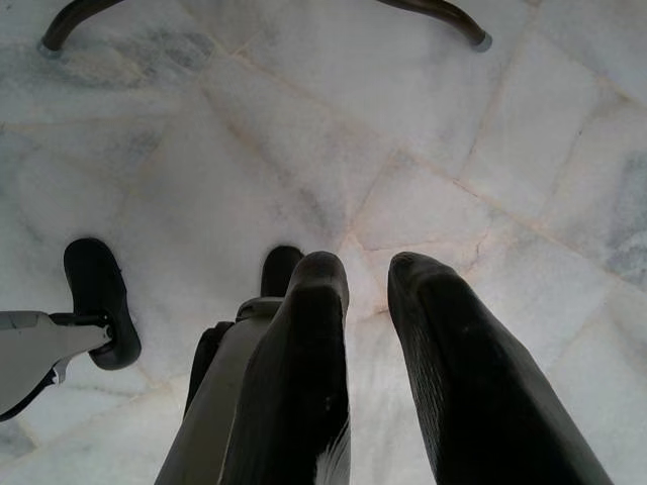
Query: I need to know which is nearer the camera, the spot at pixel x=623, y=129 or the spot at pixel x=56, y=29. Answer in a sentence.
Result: Of the spot at pixel x=623, y=129 and the spot at pixel x=56, y=29, the camera is closer to the spot at pixel x=56, y=29.
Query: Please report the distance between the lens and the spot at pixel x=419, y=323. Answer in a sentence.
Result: Seen from the camera, the spot at pixel x=419, y=323 lies at a depth of 72 millimeters.
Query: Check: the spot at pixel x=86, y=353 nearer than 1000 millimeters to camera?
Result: Yes
